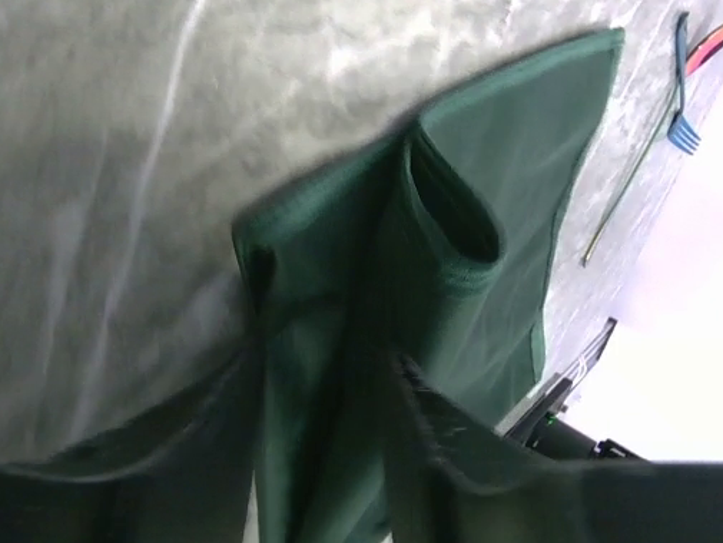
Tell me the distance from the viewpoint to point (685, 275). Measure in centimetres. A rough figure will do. about 76 cm
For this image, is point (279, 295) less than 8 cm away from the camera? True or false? false
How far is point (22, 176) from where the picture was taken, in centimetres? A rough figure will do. about 9 cm
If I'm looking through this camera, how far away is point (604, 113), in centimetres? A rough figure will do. about 33 cm
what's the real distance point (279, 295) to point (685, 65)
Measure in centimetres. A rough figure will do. about 41 cm
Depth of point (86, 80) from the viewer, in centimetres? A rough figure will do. about 9 cm
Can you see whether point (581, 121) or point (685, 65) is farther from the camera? point (685, 65)
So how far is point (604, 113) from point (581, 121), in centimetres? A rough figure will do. about 6 cm
